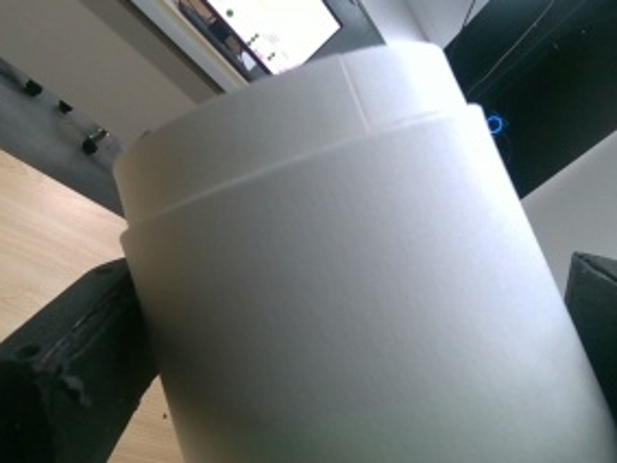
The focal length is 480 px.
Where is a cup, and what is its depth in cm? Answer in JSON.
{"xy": [360, 315], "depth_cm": 6.0}
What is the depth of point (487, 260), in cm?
6.5
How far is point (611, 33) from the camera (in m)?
1.51
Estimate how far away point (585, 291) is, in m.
0.09
